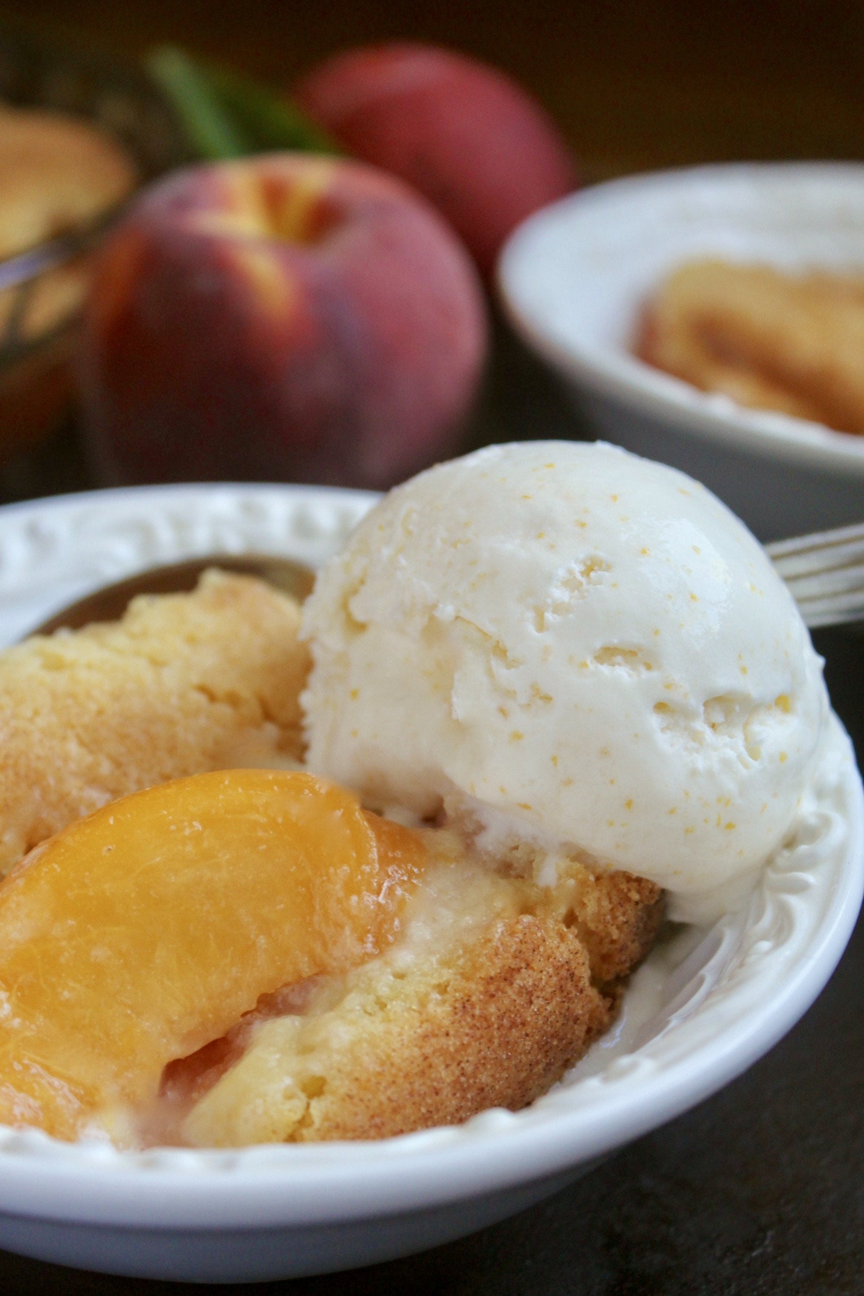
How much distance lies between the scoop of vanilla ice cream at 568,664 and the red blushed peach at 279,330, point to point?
0.143 m

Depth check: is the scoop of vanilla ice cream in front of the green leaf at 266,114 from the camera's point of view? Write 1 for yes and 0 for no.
1

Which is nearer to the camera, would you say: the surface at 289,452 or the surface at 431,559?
The surface at 431,559

